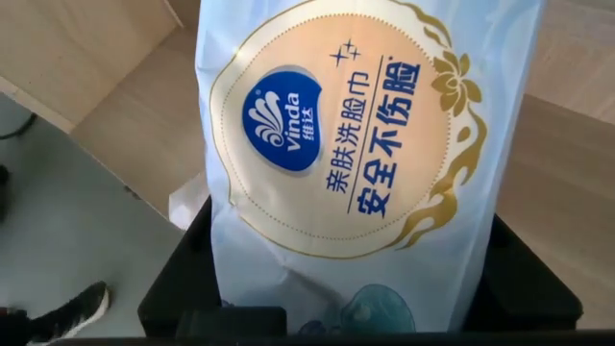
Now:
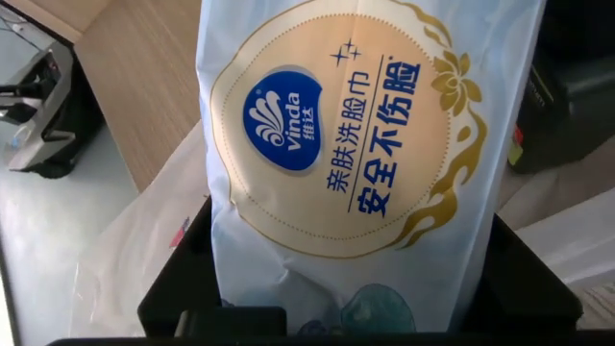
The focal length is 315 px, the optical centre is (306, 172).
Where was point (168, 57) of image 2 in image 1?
[161, 137]
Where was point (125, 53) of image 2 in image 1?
[121, 137]
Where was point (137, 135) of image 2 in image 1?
[149, 186]
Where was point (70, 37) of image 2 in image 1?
[61, 131]
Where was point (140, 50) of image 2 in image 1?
[135, 134]
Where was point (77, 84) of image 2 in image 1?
out of view
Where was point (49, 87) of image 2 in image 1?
out of view
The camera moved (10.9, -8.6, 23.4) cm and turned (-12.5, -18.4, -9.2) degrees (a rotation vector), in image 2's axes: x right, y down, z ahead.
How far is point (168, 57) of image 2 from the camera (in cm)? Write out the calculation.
Same point in image 1: (161, 137)
Lens distortion: small
Without the rotation = (161, 137) rotated by (12.5, 18.4, 9.2) degrees = (279, 56)
Disparity in x = 279 - 168 = 111 px
Pixels from centre = 279 - 306 = -27 px
Depth = (focal length * move right - pixels from centre * move ahead) / disparity = (315 * 10.9 - (-27) * 23.4) / 111 = (3433.5 - (-631.8)) / 111 = 4065.3 / 111 = 36.6 cm
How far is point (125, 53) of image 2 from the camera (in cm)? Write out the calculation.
Same point in image 1: (121, 137)
Lens distortion: small
Without the rotation = (121, 137) rotated by (12.5, 18.4, 9.2) degrees = (245, 53)
Disparity in x = 245 - 125 = 120 px
Pixels from centre = 245 - 306 = -61 px
Depth = (focal length * move right - pixels from centre * move ahead) / disparity = (315 * 10.9 - (-61) * 23.4) / 120 = (3433.5 - (-1427.4)) / 120 = 4860.9 / 120 = 40.5 cm
